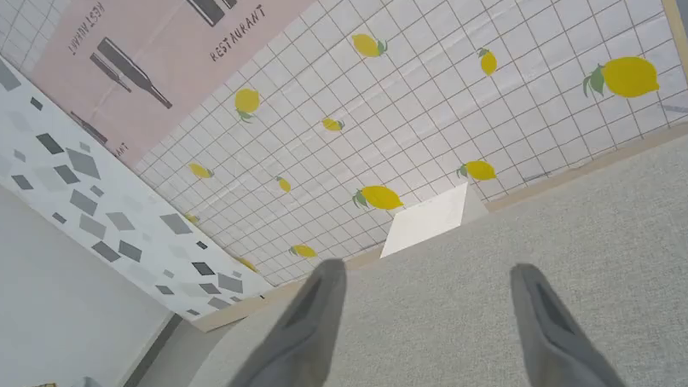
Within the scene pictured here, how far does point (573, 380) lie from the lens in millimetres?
66

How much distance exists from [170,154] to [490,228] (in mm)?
1030

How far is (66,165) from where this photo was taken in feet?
4.55

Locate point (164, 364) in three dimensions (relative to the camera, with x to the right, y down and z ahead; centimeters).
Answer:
(-76.1, 73.8, 187.4)

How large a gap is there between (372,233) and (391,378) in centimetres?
84.9

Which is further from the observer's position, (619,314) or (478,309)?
(478,309)

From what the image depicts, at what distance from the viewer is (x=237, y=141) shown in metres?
1.11

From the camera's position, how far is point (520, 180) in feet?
2.95

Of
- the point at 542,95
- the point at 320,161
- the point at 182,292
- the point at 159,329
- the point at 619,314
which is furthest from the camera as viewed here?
the point at 159,329

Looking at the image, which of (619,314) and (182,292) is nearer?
(619,314)

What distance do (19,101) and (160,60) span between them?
0.51 metres

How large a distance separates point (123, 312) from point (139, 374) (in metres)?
0.28

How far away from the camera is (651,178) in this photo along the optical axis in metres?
0.28

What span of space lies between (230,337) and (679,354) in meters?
0.60

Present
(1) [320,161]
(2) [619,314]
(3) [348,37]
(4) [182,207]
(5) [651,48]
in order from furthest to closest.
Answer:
(4) [182,207] → (1) [320,161] → (3) [348,37] → (5) [651,48] → (2) [619,314]

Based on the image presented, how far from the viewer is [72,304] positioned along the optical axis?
1.80 metres

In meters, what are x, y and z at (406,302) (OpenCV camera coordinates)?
(0.056, 0.099, 0.372)

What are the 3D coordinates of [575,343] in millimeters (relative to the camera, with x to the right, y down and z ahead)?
(45, 29, 74)

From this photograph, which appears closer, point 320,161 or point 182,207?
point 320,161

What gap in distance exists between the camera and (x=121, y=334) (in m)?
1.90

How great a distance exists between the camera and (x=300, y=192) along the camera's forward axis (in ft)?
3.75

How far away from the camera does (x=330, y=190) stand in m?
1.11

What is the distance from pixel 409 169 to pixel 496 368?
75.9 cm
